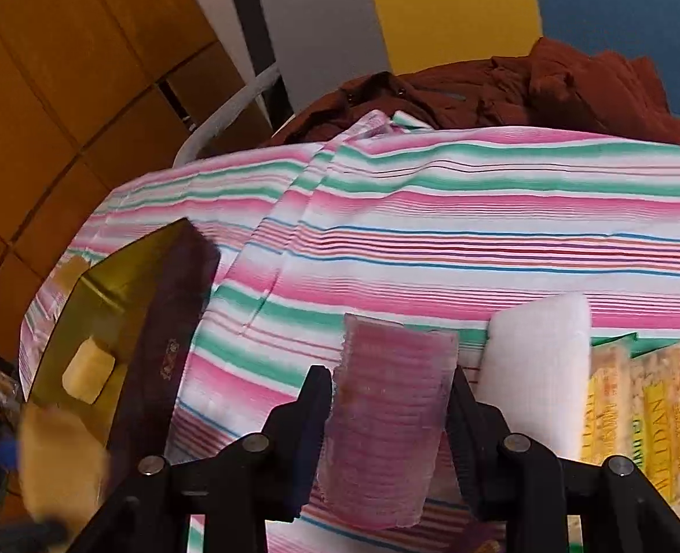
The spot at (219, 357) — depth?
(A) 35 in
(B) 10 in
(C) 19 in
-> B
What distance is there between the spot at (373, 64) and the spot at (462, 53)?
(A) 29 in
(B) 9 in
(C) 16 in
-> B
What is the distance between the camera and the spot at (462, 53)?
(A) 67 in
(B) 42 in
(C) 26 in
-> C
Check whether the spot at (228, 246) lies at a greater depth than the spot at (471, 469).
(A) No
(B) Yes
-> B
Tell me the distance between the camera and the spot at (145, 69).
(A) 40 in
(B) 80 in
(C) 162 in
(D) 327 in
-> A
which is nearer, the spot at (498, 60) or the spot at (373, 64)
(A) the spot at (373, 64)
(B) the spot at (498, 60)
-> B
